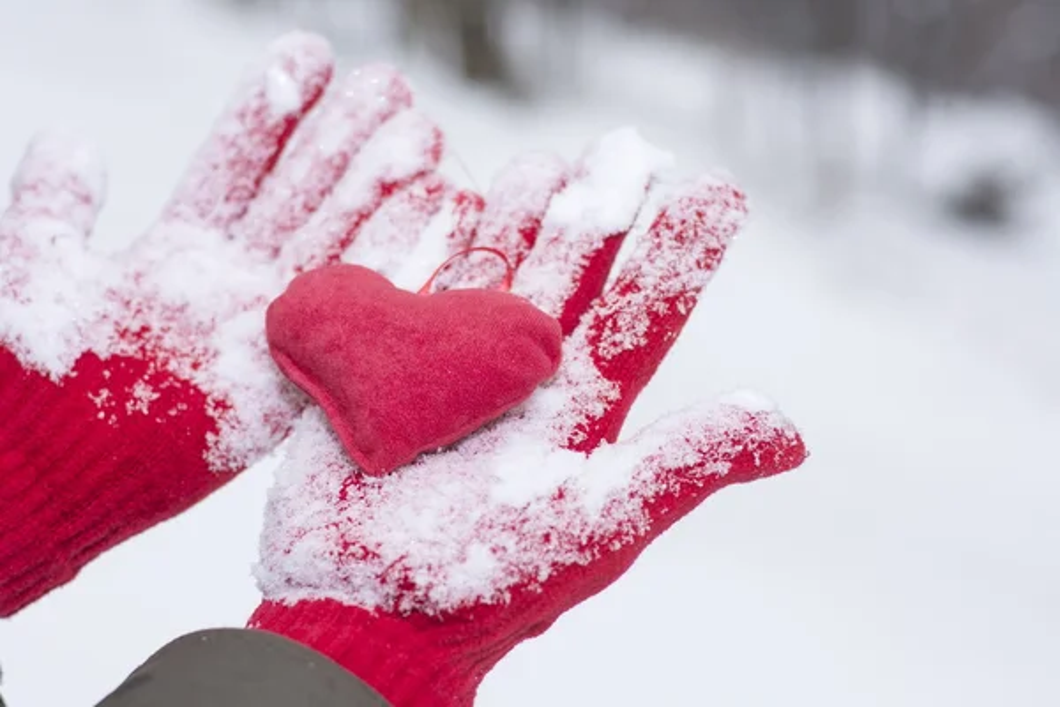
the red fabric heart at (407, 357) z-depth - 42.5 cm
